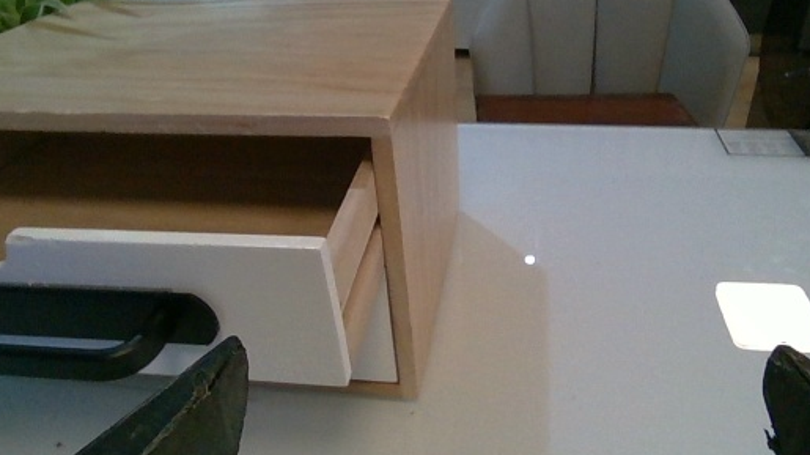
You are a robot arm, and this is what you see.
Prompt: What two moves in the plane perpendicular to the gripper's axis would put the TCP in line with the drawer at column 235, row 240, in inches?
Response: Move the gripper 3.8 in to the left and 2.5 in down.

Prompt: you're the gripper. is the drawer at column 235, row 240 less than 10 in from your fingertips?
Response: yes

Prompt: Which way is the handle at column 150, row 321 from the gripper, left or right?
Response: My answer: left.

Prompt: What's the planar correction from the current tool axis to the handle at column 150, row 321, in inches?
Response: The sideways and vertical offset from the gripper's axis to the handle at column 150, row 321 is 5.3 in to the left and 3.8 in down.

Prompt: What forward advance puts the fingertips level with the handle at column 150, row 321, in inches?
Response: That'd be 5.0 in.

